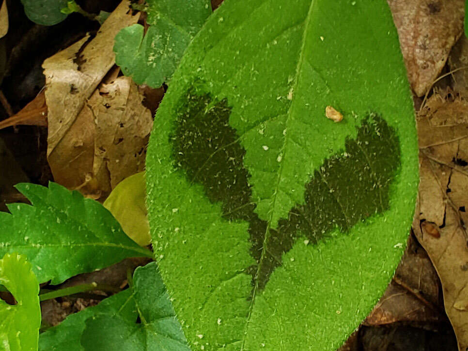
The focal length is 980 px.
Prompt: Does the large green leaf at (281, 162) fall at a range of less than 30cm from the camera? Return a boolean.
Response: True

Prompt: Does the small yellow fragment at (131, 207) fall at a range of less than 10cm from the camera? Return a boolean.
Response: False

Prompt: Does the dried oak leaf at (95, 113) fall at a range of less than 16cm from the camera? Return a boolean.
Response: False

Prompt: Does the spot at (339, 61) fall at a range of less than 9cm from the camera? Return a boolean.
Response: False

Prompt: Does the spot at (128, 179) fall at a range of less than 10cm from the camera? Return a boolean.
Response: False

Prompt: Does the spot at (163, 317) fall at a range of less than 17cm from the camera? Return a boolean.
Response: False

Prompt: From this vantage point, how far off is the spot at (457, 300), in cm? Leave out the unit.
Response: 25.8

